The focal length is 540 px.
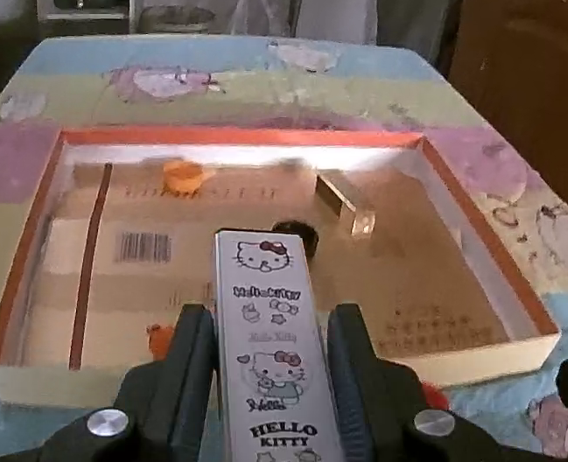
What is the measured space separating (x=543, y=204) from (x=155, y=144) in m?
0.338

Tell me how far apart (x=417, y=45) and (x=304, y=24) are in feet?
1.175

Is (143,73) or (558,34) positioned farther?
(558,34)

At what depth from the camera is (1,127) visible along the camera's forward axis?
440mm

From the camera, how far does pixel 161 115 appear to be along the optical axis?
0.492 metres

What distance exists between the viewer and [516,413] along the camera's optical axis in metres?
0.265

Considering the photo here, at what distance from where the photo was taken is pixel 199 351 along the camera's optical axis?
0.359ft

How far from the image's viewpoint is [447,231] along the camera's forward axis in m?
0.386

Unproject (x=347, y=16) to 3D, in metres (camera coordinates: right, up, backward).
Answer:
(0.188, 0.627, -1.484)

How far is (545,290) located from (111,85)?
0.463 metres

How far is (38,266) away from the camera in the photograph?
0.304m

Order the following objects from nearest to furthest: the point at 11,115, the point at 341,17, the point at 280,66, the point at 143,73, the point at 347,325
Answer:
the point at 347,325, the point at 11,115, the point at 143,73, the point at 280,66, the point at 341,17

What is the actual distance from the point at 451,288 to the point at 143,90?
37.2cm

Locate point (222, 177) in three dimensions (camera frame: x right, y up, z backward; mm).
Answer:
(-47, 41, -412)

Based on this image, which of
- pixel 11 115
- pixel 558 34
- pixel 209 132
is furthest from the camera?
pixel 558 34

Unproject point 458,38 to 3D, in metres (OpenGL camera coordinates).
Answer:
(0.432, 0.464, -1.212)

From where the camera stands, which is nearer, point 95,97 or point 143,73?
point 95,97

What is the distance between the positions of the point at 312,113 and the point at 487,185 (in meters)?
0.187

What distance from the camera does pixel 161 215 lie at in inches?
14.25

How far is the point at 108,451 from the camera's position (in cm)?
7.7

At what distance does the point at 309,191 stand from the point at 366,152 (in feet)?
0.221

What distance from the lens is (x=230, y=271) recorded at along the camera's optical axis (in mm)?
135

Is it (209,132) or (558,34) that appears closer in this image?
(209,132)
